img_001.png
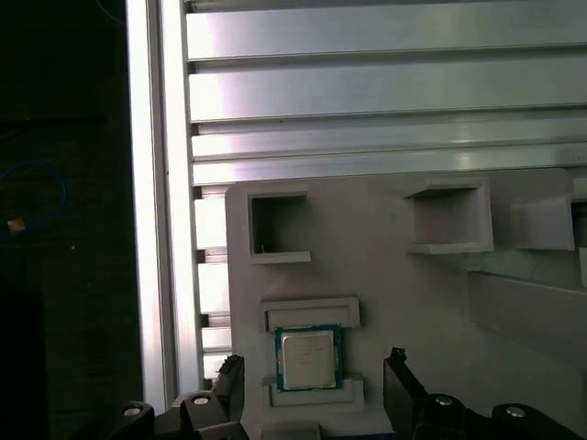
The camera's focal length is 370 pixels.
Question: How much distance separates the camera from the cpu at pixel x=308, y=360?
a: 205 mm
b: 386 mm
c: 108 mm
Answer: a

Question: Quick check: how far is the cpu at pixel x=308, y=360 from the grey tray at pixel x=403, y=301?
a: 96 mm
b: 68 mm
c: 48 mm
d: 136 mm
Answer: b

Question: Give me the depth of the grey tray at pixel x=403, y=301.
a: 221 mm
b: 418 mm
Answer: a

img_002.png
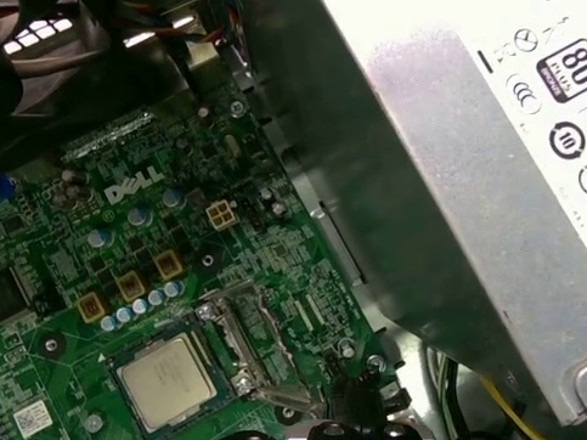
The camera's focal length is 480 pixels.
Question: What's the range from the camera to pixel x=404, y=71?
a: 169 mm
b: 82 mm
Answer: b

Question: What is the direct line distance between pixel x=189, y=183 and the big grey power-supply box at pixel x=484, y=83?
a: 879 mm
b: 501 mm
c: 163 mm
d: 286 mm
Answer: c

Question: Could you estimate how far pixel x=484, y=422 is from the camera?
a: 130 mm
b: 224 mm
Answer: b

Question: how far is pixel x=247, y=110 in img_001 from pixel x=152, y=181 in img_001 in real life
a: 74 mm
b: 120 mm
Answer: a

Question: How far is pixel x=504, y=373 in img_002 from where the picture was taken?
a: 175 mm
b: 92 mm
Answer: b

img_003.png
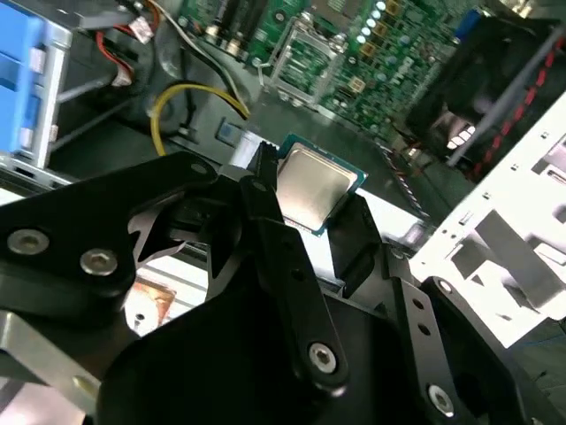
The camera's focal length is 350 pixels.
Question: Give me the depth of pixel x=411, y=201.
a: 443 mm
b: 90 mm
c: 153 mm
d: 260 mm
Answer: d

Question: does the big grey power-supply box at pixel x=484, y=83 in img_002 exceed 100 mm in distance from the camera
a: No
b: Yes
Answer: a

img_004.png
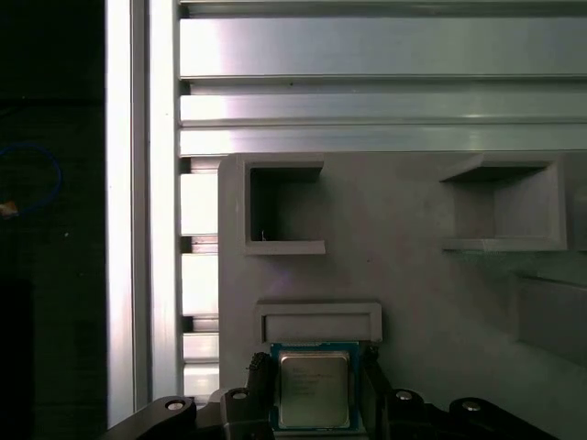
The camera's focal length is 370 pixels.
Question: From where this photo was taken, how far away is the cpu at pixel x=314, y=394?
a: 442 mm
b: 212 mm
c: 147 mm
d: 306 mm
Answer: c

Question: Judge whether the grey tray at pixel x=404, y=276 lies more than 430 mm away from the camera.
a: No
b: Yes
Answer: a

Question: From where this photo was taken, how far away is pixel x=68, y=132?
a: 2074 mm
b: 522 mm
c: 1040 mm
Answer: c

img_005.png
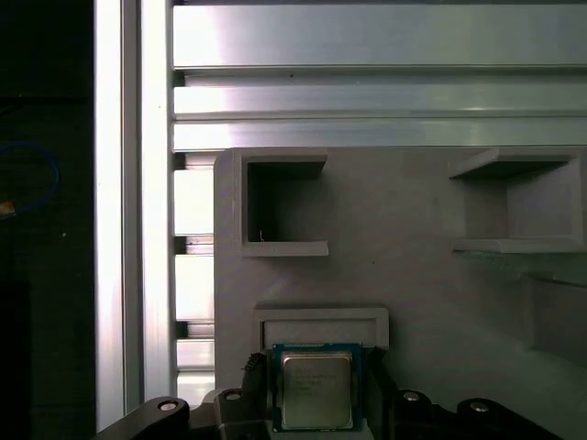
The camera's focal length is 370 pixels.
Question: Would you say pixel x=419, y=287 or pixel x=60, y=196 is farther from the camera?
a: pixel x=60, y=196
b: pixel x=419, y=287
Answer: a

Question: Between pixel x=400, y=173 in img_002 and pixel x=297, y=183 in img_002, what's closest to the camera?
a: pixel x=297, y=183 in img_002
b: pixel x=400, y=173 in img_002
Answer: b

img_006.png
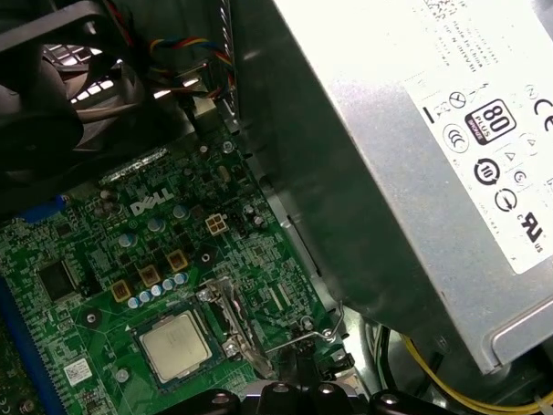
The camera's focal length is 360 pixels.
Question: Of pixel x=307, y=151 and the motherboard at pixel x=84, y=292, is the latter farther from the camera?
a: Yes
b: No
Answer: a

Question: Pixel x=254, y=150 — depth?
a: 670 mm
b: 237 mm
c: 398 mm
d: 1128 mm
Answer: b

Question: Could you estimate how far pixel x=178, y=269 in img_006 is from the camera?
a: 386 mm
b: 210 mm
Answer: b

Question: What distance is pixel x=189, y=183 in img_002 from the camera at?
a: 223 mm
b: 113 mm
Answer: a

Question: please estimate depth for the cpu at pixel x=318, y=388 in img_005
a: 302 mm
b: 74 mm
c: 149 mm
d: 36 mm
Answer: c

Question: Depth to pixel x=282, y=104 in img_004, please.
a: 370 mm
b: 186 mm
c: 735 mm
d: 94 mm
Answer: b

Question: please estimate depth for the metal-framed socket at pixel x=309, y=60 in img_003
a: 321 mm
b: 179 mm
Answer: a

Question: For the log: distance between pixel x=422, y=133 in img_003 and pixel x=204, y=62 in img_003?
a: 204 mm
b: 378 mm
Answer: a

